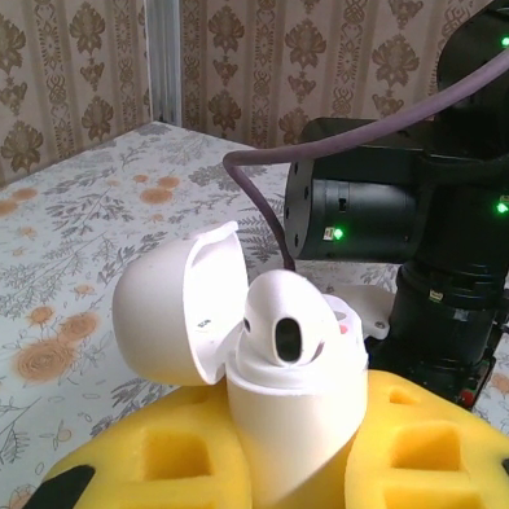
Sweeping your eyes right to left across the picture, which one do you see second, the tiny white earbud at 290,323 or the lid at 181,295? the lid
To swap the places of the tiny white earbud at 290,323 and the lid, which way in the image must the tiny white earbud at 290,323 move, right or left? left
